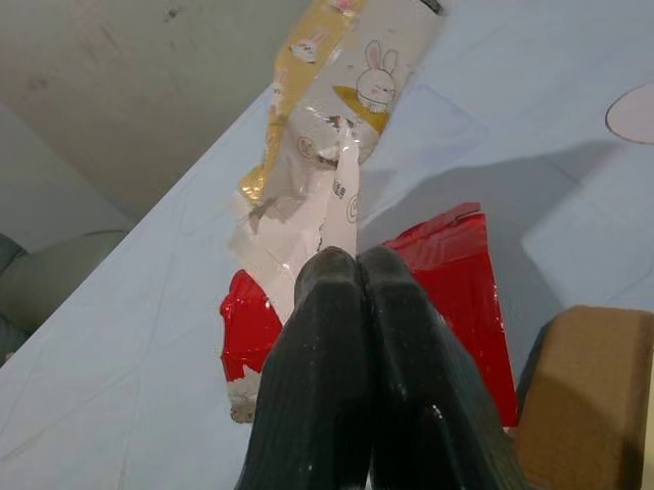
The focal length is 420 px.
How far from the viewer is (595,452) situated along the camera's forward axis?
0.096 m

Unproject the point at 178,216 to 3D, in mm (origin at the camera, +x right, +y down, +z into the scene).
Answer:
(-128, -21, 361)

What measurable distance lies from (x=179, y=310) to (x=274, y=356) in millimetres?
202

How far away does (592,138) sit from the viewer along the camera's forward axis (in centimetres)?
18.2

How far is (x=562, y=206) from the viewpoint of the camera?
0.541 ft

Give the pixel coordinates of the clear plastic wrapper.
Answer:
[327,123]

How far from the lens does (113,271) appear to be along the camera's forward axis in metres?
0.349

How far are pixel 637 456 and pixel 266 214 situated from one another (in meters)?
0.137

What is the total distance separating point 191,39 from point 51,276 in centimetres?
60.2

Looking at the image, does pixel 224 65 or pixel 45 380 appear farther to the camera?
pixel 224 65

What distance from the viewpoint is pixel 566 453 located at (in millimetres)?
99

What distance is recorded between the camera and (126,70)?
93.9 centimetres

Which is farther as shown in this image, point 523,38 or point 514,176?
point 523,38

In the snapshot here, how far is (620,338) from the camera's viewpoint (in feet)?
0.365

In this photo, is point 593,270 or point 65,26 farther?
point 65,26

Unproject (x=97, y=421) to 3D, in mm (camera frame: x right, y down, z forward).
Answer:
(-119, 95, 216)

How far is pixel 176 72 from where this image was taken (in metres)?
0.877

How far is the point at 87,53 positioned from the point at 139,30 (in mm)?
207
